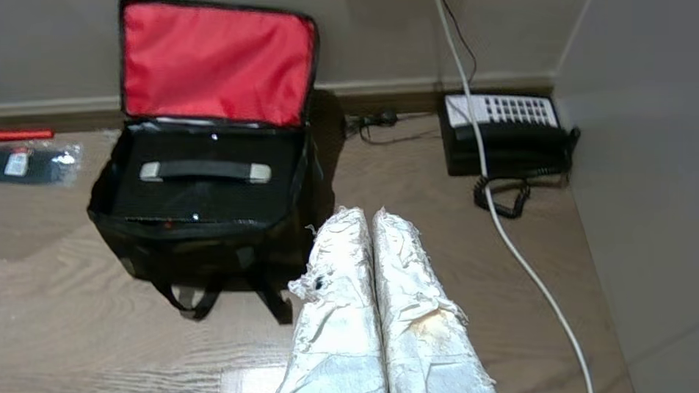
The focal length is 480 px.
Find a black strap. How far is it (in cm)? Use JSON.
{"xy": [197, 312], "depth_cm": 76.9}
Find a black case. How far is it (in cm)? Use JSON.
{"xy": [197, 231], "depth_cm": 65.5}
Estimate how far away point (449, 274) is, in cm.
78.3
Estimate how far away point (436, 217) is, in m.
0.834
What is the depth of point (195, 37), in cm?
73.8
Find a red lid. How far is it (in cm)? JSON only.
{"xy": [219, 60], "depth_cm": 74.6}
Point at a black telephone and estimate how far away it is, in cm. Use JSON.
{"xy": [529, 145], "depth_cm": 81.8}
